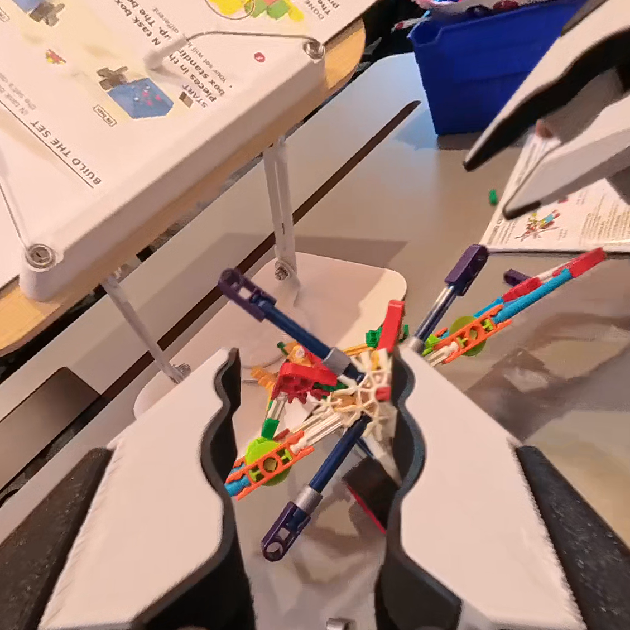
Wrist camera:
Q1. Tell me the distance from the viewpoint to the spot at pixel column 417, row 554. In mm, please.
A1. about 64 mm

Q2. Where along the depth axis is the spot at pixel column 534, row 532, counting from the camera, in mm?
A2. about 68 mm

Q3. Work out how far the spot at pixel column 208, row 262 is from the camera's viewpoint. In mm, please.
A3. about 535 mm

